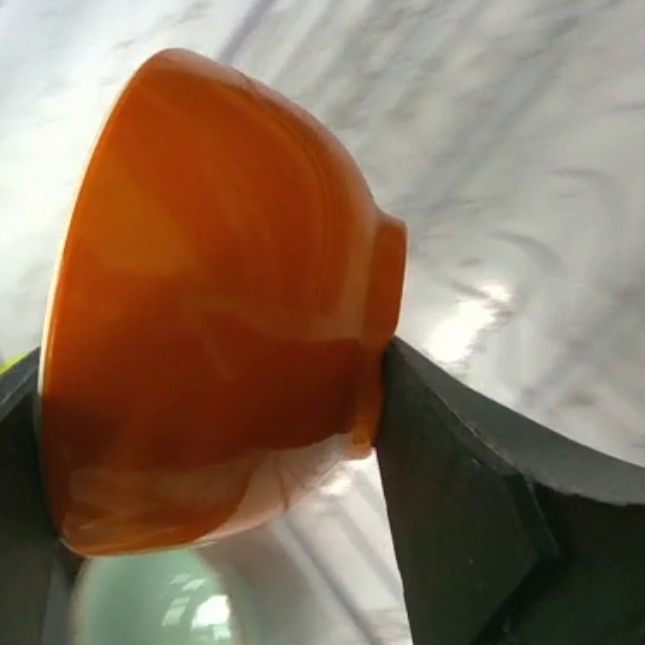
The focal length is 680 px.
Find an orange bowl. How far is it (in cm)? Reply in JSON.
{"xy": [226, 301], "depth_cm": 11.0}
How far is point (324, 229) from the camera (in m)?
0.123
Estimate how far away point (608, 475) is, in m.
0.073
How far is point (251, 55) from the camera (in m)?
0.463
